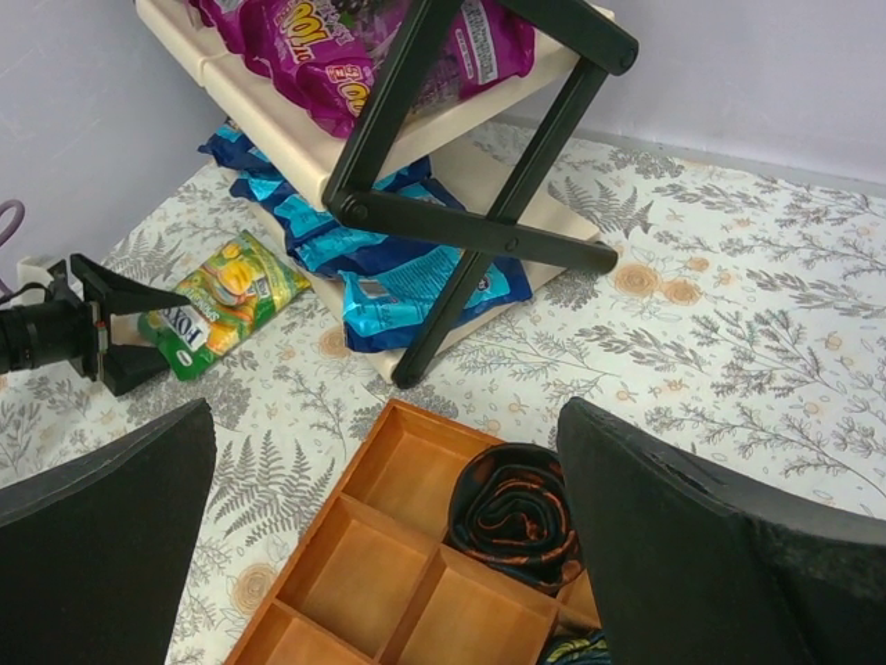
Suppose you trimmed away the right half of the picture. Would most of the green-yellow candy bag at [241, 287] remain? yes
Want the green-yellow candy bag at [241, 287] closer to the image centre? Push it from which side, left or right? left
